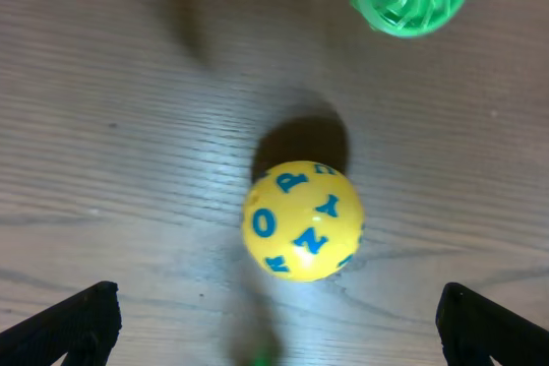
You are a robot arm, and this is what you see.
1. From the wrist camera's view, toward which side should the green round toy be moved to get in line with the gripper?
left
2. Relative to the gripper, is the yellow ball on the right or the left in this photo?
right
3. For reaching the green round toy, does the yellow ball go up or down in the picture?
up
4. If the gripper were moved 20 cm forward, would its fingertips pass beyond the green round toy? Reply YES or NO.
YES
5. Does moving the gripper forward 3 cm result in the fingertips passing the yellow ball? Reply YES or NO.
NO
